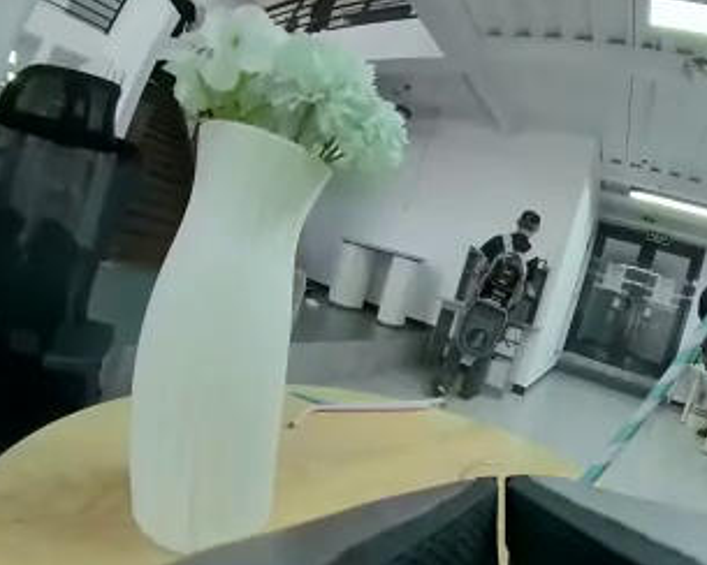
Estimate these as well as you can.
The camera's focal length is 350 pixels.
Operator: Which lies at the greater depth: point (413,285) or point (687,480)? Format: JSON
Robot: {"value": "point (413,285)"}
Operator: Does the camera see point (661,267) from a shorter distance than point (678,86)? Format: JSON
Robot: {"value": false}
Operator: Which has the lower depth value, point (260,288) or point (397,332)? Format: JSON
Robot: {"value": "point (260,288)"}
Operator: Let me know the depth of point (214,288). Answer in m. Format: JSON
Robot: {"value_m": 0.19}
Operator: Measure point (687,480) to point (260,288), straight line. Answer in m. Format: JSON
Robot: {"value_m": 3.23}
